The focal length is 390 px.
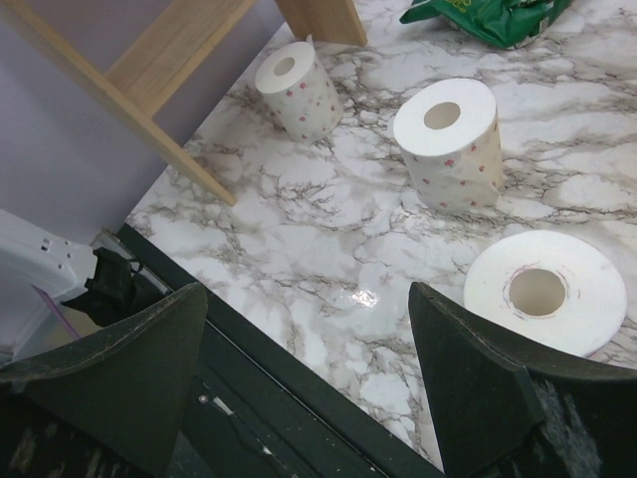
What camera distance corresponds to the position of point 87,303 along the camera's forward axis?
510 mm

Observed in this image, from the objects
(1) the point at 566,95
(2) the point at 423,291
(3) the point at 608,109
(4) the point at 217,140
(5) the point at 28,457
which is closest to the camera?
(5) the point at 28,457

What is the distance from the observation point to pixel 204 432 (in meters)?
0.49

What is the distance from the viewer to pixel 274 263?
57.1 centimetres

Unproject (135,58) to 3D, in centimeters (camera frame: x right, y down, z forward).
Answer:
(-28.4, -28.0, 59.2)

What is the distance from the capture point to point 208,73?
833mm

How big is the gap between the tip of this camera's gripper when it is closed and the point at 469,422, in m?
0.07

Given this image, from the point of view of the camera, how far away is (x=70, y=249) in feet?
1.58

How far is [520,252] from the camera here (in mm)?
315

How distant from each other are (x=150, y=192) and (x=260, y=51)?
40.5cm

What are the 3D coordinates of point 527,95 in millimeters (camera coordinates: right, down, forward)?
(278, -197, 522)

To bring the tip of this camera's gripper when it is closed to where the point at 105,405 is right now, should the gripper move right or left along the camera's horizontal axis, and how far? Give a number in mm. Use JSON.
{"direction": "left", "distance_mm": 38}

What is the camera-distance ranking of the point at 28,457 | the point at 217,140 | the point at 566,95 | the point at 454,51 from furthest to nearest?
the point at 217,140 → the point at 454,51 → the point at 566,95 → the point at 28,457

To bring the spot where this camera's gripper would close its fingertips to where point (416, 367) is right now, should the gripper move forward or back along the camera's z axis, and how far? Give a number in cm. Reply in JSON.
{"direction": "forward", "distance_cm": 27.0}

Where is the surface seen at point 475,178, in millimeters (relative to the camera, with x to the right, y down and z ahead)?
(170, -69, 429)

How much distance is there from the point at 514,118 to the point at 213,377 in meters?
0.53

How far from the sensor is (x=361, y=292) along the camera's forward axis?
0.49 m

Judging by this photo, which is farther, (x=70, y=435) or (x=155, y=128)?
(x=155, y=128)

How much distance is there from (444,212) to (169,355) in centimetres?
43.4

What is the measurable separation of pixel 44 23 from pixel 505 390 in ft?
1.73

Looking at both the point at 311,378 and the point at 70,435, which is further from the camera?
the point at 311,378

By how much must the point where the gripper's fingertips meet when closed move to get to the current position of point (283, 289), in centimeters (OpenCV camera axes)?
(-4.6, 4.7, 39.3)

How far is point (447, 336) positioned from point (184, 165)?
1.816ft

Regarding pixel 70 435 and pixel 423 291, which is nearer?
pixel 70 435

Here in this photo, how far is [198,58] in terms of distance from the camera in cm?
52.3

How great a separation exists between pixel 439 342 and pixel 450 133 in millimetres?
337

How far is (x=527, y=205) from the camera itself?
450 millimetres
